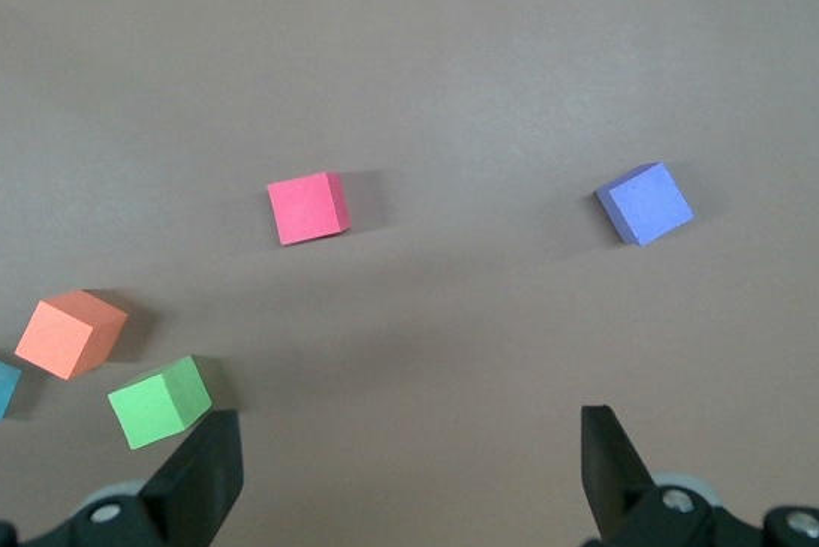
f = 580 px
Q: How far past the fingertips, in the pointing direction, is the red block @ (309, 206), in inches?
A: 15.5 inches from the fingertips.
Q: Where's the red block @ (309, 206) relative to the claw, left or right?
A: I'd say left.
Q: Advance the TCP 40 inches along its approach direction: would it remain short of the purple cube @ (646, 206)? Yes or no?
A: No.
Q: My hand camera: how far up or down to the purple cube @ (646, 206) from my aim, in inches?
A: You need 0.5 inches up.
Q: Relative to where the hand is now, is the purple cube @ (646, 206) left or right?
A: Easy: right.
